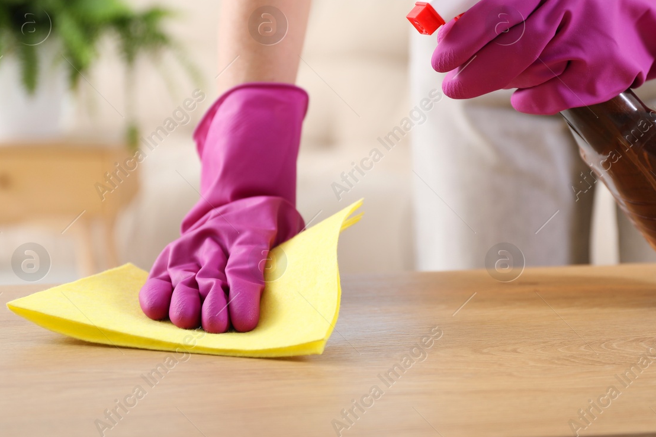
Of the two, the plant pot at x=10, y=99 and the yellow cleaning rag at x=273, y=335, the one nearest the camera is the yellow cleaning rag.
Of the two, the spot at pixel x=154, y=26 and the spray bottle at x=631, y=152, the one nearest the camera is the spray bottle at x=631, y=152.
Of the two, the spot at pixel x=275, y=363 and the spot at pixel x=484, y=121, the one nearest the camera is the spot at pixel x=275, y=363.
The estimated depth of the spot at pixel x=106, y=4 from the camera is one hundred fifty-nine centimetres.
